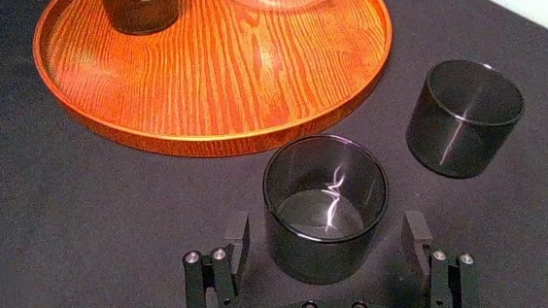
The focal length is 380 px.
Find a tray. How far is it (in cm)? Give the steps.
Location: (224, 78)
Edges: (35, 65), (387, 61)
Span in the image = sqrt((387 - 35)**2 + (65 - 61)**2) = 352 px
True span ~ 28.6 cm
Distance from the camera = focal length * true span / span in the image = 380 * 28.6 / 352 = 30.9 cm
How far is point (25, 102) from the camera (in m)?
0.298
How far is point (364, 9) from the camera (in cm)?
41.4
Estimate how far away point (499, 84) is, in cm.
27.1
